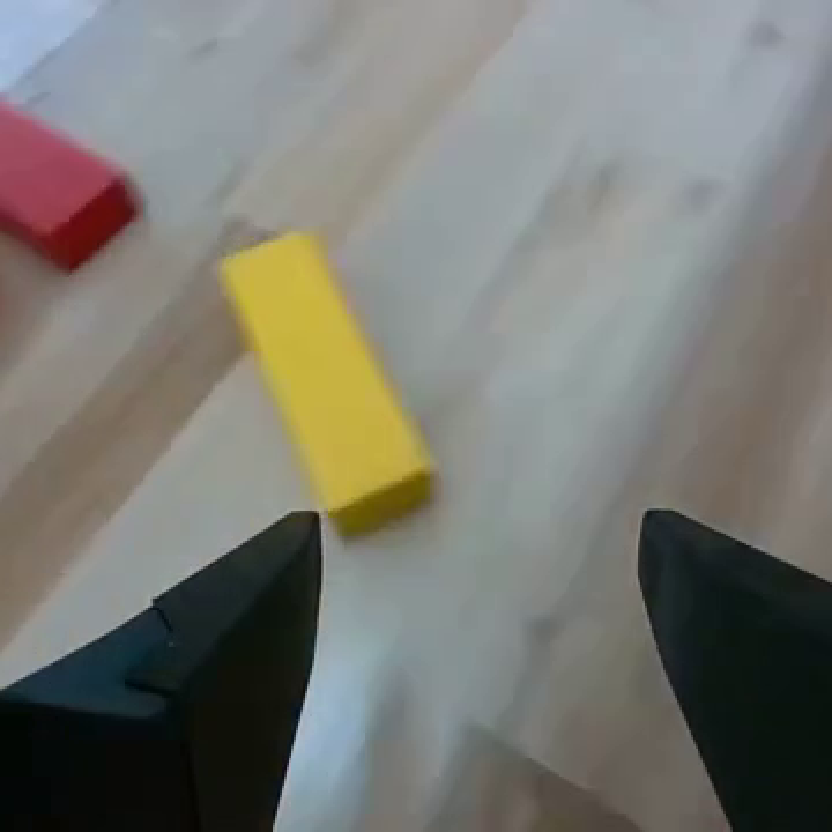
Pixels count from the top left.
If sunlight bounced off a mirror at the red block at pixel (49, 192) and landed on the yellow block at pixel (352, 431), which way in the frame would the reflected light travel, left or right?
[A] left
[B] right
[B] right
Seen from the camera, is the motion left or right when the hand shifts sideways from where the red block at pixel (49, 192) is to where the yellow block at pixel (352, 431) is?
[A] left
[B] right
[B] right
